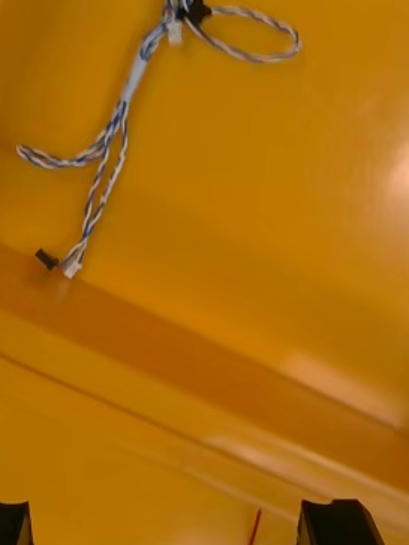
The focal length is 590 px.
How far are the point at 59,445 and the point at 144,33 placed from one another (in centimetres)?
19.8

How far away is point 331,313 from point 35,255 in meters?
0.143

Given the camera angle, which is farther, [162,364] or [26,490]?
[26,490]

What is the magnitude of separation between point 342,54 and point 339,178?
5.6cm

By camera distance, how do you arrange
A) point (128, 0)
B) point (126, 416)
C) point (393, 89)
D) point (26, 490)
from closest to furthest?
1. point (126, 416)
2. point (128, 0)
3. point (393, 89)
4. point (26, 490)

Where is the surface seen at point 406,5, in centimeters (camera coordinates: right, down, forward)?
(9.0, -11.9, 26.0)

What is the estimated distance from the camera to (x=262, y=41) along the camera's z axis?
0.255m

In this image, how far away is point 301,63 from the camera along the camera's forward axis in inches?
10.24

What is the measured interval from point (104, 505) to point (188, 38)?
22.8cm

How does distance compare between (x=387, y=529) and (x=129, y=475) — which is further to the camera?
(x=129, y=475)

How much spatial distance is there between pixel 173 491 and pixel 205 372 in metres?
0.086

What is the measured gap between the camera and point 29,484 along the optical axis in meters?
0.294

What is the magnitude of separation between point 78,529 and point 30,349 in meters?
0.136

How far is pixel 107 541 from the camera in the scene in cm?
30.6

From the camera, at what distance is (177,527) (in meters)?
0.310

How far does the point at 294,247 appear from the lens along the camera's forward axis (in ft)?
0.922

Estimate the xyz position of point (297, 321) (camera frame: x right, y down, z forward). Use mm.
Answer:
(44, 23, 291)

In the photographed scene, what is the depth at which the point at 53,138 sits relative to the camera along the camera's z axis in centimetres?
25.5

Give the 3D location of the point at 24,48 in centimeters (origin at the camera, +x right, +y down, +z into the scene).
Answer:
(-7.7, -9.6, 24.4)

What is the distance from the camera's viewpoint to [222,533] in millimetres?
314

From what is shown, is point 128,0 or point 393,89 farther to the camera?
point 393,89

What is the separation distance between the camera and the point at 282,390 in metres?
0.282

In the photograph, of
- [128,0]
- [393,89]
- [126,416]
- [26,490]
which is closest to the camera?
[126,416]
